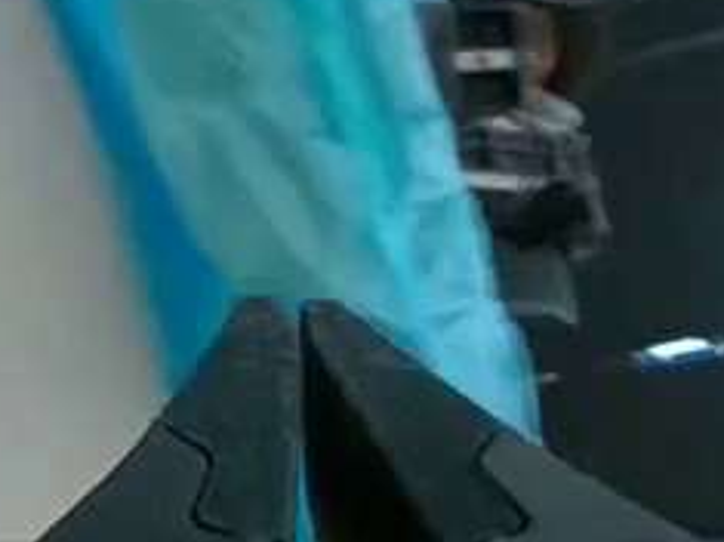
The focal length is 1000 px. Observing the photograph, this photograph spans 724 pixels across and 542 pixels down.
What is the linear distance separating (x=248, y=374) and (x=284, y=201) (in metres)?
0.06

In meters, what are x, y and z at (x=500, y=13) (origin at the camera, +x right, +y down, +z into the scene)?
(0.069, -0.132, 0.517)

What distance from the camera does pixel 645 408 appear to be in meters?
2.93

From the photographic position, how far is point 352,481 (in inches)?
3.09

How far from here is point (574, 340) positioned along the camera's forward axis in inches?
113.86

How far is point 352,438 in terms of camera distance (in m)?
0.08

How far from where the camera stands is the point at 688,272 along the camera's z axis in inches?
112.03

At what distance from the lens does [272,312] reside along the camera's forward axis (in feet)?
0.33

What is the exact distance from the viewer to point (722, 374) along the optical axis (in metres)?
2.91

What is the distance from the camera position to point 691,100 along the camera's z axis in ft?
8.98

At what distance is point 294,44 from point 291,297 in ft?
0.12

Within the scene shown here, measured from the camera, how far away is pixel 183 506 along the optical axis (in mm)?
62

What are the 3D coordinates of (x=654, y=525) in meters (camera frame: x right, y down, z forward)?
(0.017, 0.015, 0.066)

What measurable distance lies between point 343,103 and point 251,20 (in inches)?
0.72

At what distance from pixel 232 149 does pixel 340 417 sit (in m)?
0.06

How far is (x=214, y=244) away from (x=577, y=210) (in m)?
0.68

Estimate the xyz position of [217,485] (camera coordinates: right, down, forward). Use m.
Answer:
(-0.010, 0.014, 0.065)
